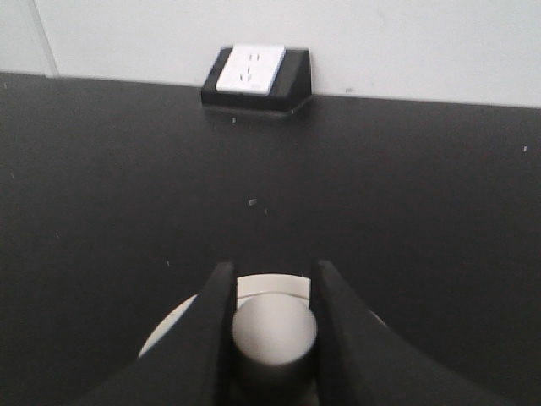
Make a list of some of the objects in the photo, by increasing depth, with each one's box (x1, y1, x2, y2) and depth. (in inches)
white plate: [139, 274, 310, 358]; 9.2 in
black power outlet box: [200, 47, 312, 112]; 22.9 in

